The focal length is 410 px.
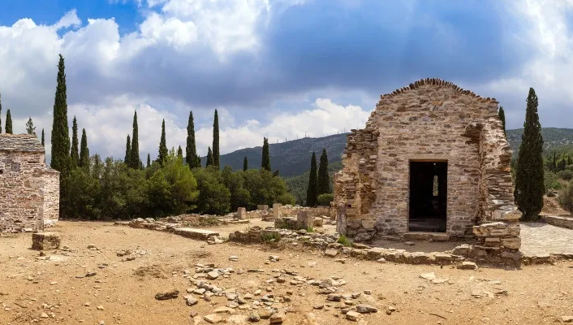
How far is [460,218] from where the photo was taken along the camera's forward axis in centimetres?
1285

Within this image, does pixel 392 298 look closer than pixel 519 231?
Yes

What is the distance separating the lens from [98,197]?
2685cm

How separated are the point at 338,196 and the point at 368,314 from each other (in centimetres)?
850

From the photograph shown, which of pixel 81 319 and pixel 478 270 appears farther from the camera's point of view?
pixel 478 270

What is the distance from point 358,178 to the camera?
1327cm

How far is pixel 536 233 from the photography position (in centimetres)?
1607

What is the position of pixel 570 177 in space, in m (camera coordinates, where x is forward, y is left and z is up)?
(48.42, -33.41, -1.77)

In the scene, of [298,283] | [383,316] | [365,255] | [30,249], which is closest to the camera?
[383,316]

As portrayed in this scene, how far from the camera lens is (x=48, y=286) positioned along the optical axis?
8.61 meters

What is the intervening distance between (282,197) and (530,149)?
68.4ft

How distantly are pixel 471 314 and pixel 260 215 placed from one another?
23.0 m

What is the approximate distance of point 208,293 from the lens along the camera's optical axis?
797 centimetres

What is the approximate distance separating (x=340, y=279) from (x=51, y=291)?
5.90m

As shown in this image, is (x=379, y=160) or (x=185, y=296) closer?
(x=185, y=296)

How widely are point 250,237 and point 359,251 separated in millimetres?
3799

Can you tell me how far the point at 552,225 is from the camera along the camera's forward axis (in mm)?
19962

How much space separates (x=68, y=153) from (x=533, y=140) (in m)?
30.8

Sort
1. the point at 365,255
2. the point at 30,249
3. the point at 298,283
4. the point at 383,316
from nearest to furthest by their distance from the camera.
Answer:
the point at 383,316 → the point at 298,283 → the point at 365,255 → the point at 30,249

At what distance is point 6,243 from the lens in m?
14.4

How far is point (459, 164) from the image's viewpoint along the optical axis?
42.7 ft

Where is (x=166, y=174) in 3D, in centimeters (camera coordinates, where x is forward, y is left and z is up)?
(3005, 867, -86)

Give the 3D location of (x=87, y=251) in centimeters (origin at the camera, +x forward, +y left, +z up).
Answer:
(1267, 608, -272)
